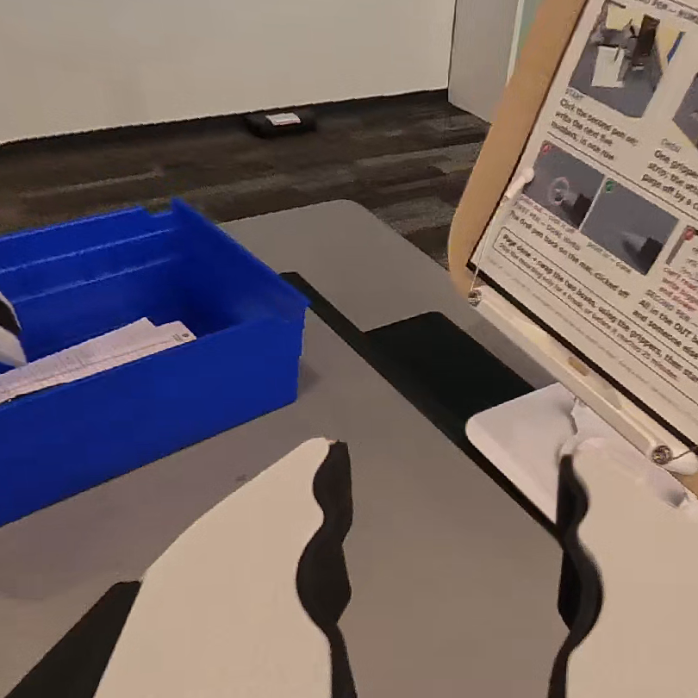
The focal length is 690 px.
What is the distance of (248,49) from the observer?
324.5 centimetres

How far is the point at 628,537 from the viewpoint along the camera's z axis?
0.301 feet

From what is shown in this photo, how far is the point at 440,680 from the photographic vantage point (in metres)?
0.408

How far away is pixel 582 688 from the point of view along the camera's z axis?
0.067 metres

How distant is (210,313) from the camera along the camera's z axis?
73.3cm
